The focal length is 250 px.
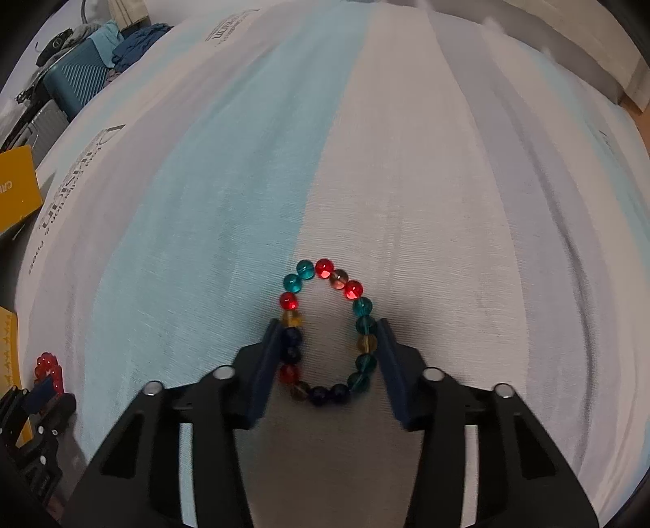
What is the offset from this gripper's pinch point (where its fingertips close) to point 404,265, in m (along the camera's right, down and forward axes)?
(0.038, -0.036, 0.001)

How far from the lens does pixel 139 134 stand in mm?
206

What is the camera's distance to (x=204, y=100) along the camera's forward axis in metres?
0.222

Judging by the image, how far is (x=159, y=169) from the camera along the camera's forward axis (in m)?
0.171

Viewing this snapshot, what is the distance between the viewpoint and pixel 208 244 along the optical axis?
138mm

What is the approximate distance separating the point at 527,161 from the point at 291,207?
0.230 m

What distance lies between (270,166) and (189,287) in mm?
99

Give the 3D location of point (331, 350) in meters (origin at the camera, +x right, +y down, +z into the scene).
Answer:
(0.000, 0.040, 0.112)

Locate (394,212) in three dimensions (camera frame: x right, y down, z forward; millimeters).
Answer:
(38, -32, 145)

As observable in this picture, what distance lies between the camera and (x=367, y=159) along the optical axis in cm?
16.6

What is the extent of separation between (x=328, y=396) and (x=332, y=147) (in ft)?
0.531

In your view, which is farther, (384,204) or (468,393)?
(384,204)

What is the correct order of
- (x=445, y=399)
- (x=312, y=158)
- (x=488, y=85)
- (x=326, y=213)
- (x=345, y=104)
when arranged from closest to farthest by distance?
(x=445, y=399) < (x=326, y=213) < (x=312, y=158) < (x=345, y=104) < (x=488, y=85)

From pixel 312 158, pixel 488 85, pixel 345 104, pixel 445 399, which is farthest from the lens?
pixel 488 85

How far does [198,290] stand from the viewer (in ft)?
0.412

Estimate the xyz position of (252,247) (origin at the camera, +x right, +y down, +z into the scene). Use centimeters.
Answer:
(-4.5, -1.0, 13.7)

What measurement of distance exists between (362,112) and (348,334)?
7.38 inches

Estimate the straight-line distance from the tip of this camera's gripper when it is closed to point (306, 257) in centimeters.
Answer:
4.3

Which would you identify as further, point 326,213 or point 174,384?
point 326,213

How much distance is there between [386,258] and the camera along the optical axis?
13.2cm

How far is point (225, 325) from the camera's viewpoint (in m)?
0.117

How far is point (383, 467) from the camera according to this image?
3.39 inches

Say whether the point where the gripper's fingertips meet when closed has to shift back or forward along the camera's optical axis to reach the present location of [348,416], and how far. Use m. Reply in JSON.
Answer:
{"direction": "back", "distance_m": 0.031}

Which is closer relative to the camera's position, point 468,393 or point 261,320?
point 468,393

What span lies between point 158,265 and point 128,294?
0.031 meters

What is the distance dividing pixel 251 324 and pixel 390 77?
294 millimetres

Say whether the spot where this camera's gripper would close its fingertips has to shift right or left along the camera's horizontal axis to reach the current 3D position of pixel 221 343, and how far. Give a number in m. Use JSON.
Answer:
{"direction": "left", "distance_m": 0.057}
